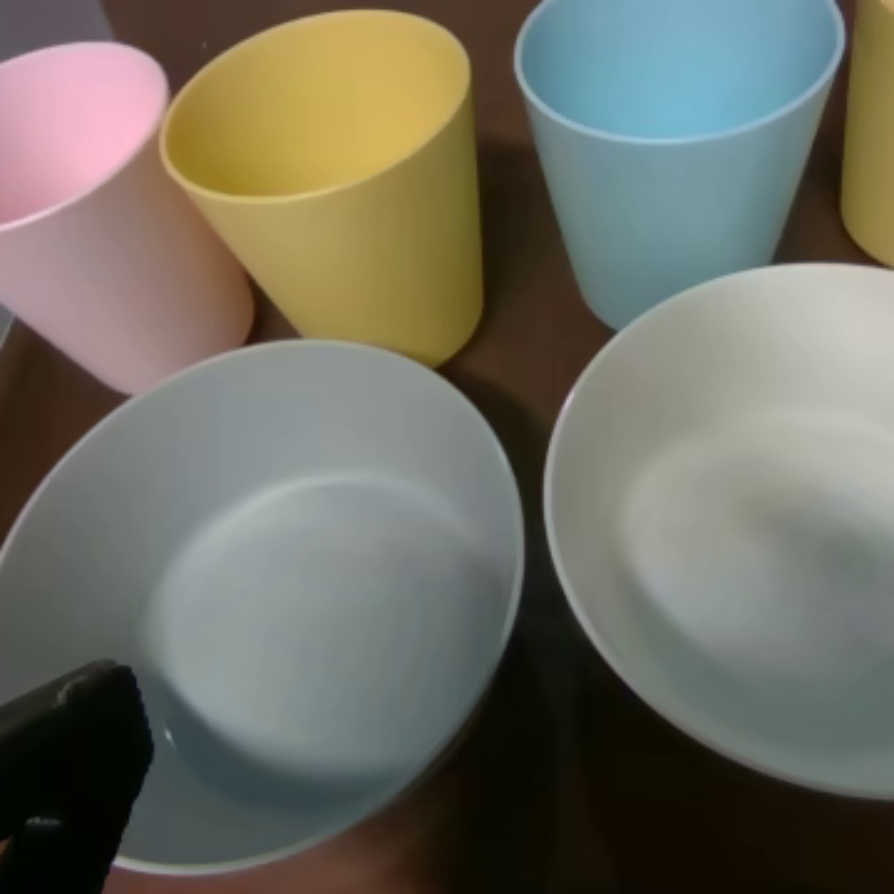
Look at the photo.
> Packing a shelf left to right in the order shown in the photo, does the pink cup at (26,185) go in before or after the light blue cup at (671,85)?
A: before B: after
A
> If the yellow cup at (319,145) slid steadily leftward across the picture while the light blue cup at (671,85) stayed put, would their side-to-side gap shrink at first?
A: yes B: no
B
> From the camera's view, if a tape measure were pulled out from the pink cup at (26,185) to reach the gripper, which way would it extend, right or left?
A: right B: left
A
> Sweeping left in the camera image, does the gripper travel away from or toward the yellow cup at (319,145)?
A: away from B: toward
B
